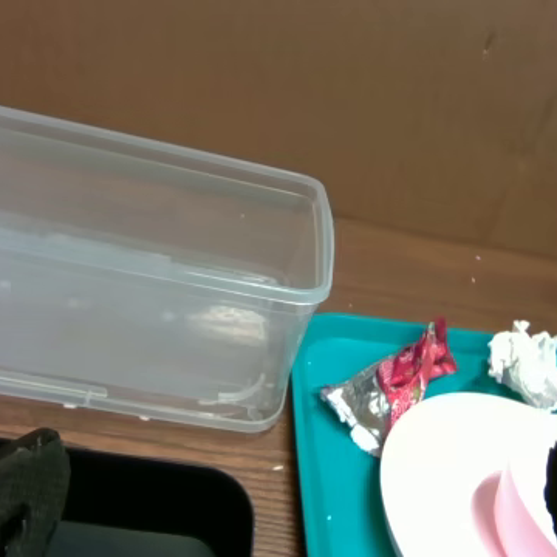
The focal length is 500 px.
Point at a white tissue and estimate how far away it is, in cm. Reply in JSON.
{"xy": [526, 370], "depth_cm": 36.8}
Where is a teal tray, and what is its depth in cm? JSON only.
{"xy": [347, 339], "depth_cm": 40.9}
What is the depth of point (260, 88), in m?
0.547
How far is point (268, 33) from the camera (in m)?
0.517
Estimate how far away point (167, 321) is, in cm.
27.2
